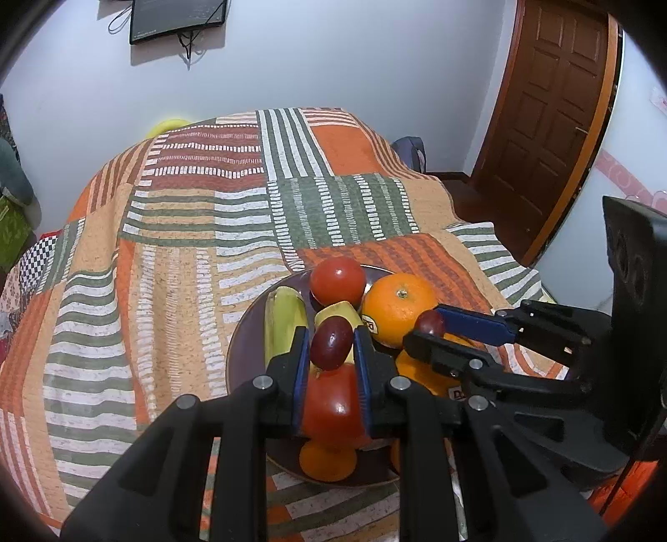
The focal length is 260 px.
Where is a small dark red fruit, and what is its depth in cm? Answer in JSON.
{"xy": [334, 335], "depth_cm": 11.3}
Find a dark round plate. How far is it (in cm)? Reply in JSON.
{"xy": [244, 356], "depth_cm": 17.9}
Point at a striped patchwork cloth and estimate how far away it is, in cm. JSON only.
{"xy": [135, 302], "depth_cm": 17.6}
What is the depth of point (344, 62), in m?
0.947
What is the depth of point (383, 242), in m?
0.310
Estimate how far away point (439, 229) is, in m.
0.420
